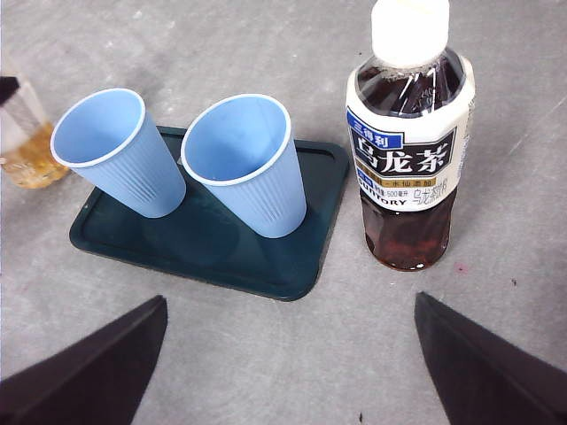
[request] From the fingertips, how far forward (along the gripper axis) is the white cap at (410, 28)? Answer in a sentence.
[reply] Along the tool axis, the white cap at (410, 28) sits beyond the tool tip by 7.2 cm.
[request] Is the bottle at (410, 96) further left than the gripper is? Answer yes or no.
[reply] No.
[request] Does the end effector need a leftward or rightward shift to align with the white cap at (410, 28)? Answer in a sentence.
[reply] Relative to the end effector, the white cap at (410, 28) falls on the right.
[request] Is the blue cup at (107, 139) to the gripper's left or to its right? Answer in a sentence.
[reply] The lateral correction needed for the blue cup at (107, 139) is to the left.
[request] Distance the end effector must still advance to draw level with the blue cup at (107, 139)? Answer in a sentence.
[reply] Moving straight along its axis, the tool tip reaches the level of the blue cup at (107, 139) after 26.4 cm.
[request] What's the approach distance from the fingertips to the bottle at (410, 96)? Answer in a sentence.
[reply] The forward distance from the fingertips along the gripper's pointing direction to the bottle at (410, 96) is 7.8 cm.
